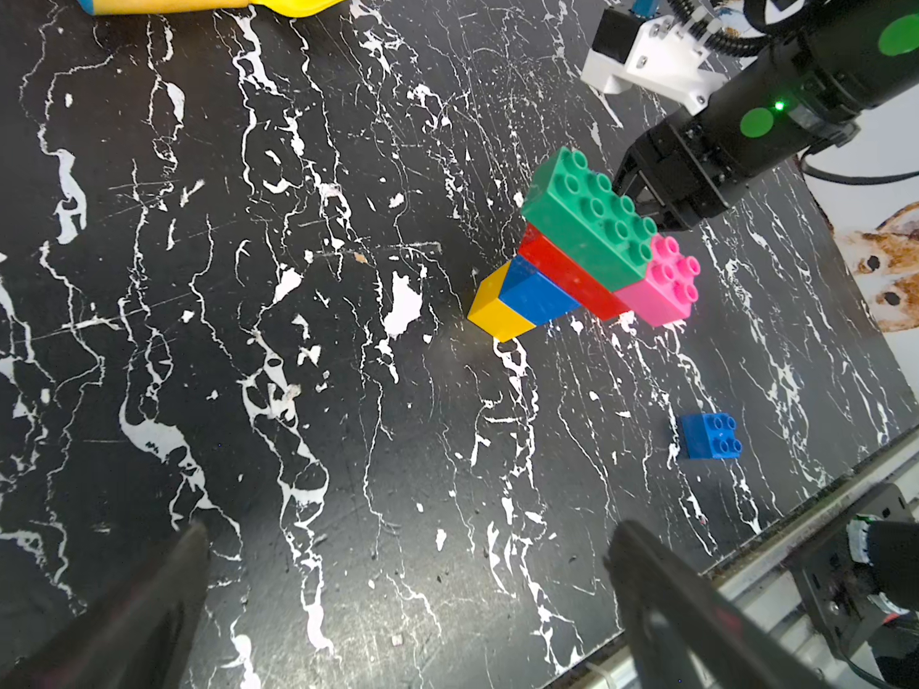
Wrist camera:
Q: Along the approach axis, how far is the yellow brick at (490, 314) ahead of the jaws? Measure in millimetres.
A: I'd say 180 mm.
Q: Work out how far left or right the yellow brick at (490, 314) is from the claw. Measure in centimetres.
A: Best guess: 5.0 cm right.
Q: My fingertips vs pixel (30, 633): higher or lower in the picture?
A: The fingertips are higher in the picture.
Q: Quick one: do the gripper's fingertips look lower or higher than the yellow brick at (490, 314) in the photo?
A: The gripper's fingertips are lower in the photo.
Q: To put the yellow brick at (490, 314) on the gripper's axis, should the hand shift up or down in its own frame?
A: Move down.
